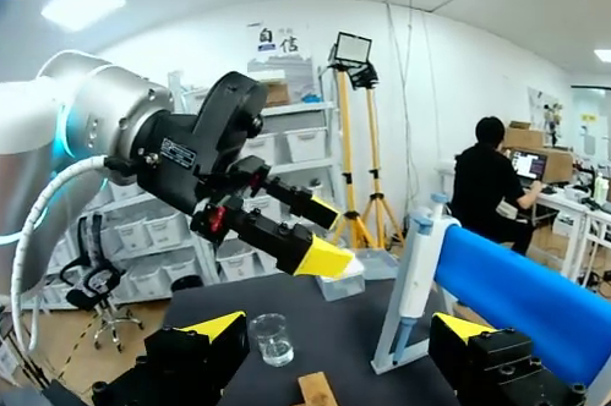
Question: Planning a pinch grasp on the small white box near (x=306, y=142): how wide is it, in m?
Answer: 0.25 m

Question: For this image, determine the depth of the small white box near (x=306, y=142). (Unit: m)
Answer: 1.75 m

